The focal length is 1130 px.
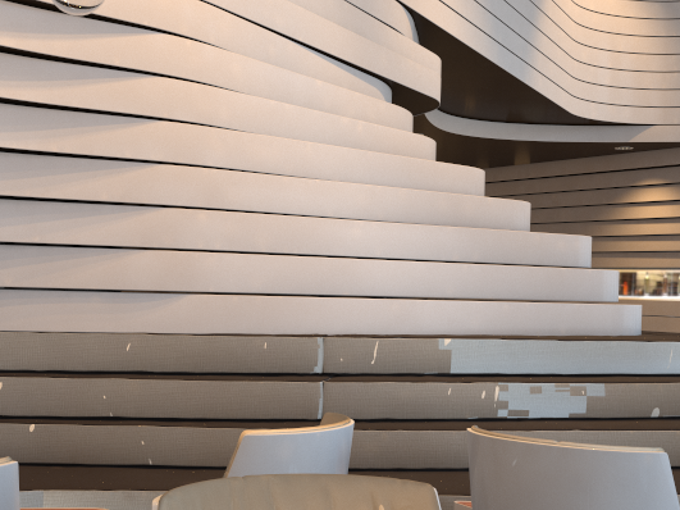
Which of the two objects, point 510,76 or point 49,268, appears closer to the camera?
point 49,268

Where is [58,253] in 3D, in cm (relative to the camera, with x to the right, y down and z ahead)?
(-115, -1, 455)

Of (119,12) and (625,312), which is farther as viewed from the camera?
(625,312)

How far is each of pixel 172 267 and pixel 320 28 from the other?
5.84 ft

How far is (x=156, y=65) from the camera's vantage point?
4647 mm

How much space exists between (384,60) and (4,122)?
9.26 ft

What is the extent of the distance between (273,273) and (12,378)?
1.22 m

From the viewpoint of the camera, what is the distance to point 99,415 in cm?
452

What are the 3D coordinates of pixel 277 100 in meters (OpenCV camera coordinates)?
(-0.30, -0.73, 5.35)

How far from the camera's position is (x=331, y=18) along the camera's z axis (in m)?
6.08

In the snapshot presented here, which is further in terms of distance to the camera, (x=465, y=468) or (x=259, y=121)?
(x=259, y=121)

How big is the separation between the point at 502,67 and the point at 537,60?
1.08 metres

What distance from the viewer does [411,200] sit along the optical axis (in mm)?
5604

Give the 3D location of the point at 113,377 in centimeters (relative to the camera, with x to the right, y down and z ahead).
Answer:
(-93, 50, 455)

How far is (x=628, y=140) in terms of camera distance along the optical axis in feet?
39.0

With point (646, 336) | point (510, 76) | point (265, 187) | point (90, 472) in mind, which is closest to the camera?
point (90, 472)

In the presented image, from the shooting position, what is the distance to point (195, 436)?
447cm

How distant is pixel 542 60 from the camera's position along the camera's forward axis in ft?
33.3

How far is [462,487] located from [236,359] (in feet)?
3.62

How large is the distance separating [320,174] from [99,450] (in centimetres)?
171

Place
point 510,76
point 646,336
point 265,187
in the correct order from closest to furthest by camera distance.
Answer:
point 265,187 → point 646,336 → point 510,76

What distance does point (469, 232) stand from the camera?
18.5 ft

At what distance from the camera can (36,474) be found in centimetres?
421
